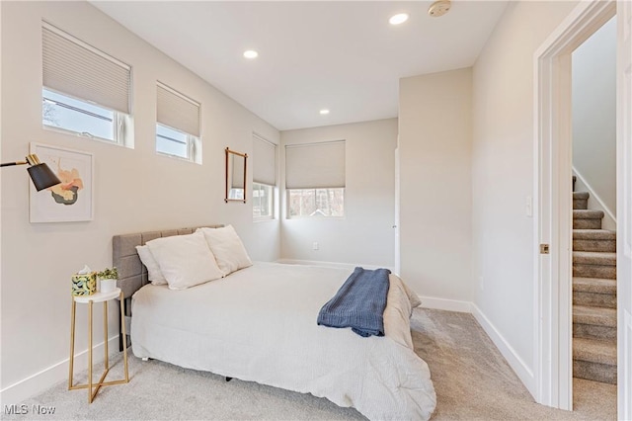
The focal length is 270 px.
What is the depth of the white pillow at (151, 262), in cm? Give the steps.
Edges: (140, 245), (159, 285)
Physical size ~ 37.2 cm
Size in the image = sqrt((159 - 140)**2 + (285 - 245)**2) = 44 px
Depth = focal length * physical size / size in the image = 270 * 37.2 / 44 = 228.3 cm
